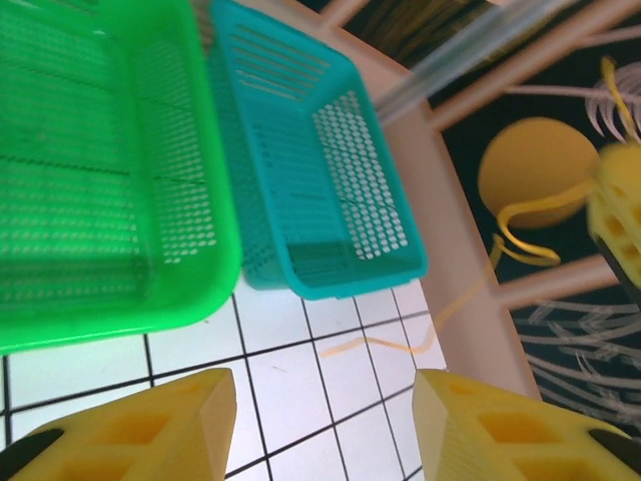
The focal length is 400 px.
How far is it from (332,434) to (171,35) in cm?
46.4

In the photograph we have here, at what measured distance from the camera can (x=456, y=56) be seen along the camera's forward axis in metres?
0.707

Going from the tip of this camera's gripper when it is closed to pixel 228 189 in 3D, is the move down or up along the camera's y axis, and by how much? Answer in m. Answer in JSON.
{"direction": "up", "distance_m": 0.081}

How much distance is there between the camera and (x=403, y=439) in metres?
0.534

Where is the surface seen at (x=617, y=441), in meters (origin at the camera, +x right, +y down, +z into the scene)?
(0.046, 0.031, 0.061)

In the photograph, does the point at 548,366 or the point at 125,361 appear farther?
the point at 548,366

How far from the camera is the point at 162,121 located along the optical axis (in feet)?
1.272

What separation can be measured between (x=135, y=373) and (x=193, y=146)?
8.11 inches

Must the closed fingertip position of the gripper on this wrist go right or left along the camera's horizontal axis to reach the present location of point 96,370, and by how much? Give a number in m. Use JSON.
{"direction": "left", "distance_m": 0.180}

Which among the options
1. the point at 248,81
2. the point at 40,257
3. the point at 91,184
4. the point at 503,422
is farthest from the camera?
the point at 248,81

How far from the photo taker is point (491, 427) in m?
0.071

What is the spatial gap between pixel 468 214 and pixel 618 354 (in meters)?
0.305

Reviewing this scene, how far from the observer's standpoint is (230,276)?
1.052ft

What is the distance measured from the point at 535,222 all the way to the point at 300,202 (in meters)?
0.386

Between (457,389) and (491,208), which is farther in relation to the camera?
(491,208)

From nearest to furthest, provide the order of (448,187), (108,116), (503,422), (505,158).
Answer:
1. (503,422)
2. (108,116)
3. (505,158)
4. (448,187)

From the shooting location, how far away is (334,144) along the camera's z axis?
0.616m

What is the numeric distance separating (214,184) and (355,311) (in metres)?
0.297

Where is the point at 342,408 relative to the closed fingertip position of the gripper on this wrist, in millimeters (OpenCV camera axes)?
(27, 167, 386)

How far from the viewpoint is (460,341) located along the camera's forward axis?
28.22 inches

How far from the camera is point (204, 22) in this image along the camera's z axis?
18.94 inches

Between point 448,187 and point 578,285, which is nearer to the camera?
point 578,285

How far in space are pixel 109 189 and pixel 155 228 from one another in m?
0.057

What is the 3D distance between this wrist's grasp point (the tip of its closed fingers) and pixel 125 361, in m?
0.299

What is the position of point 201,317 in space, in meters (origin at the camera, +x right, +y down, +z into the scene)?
(-0.086, 0.055, 0.292)

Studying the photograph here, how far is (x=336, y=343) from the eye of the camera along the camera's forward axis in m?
0.513

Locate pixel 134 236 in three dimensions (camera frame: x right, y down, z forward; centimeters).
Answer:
(-17.5, -0.6, 37.6)
